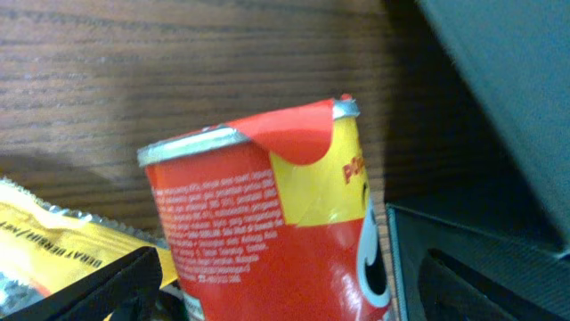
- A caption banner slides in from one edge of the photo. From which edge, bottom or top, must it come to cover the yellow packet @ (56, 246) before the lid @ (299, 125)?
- Bottom.
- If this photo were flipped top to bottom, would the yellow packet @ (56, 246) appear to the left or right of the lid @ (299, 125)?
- Left.
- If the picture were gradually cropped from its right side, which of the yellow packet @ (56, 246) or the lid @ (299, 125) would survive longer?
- The yellow packet.
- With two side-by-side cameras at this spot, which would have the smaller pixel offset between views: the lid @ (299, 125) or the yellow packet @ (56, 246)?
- The yellow packet.
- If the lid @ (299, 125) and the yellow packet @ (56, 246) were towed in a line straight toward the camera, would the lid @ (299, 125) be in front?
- Yes.
